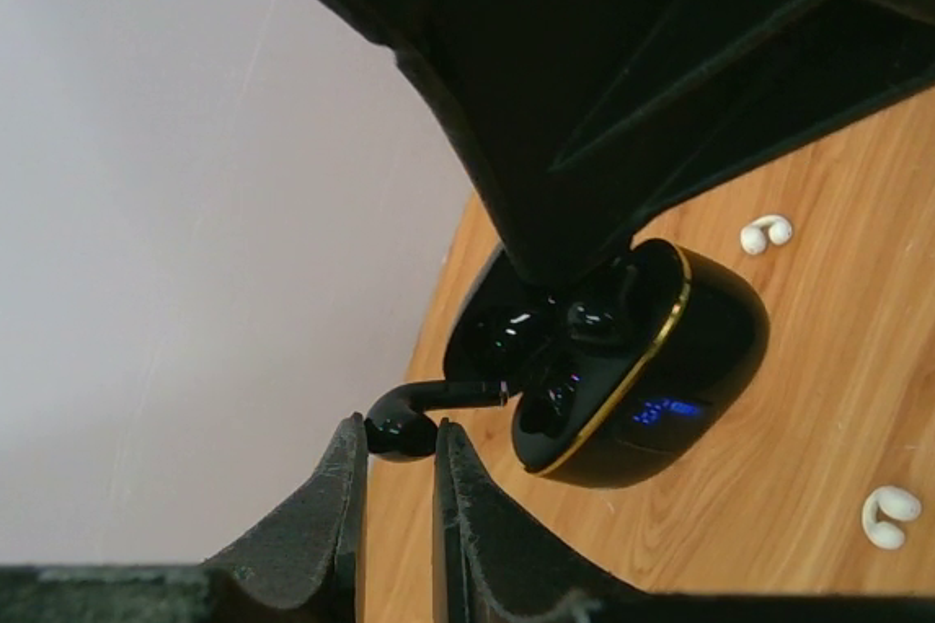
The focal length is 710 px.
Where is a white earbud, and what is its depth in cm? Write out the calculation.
Position in the image: (891, 499)
Endpoints: (873, 542), (902, 489)
Apparent span = sqrt((902 - 873)**2 + (542 - 489)**2) = 60 px
True span ~ 2.8 cm
Depth = focal length * true span / apparent span = 710 * 2.8 / 60 = 33.1 cm
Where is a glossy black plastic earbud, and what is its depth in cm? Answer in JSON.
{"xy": [402, 429], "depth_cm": 14.0}
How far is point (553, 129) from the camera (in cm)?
9.6
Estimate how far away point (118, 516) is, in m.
0.613
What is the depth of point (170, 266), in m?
0.581
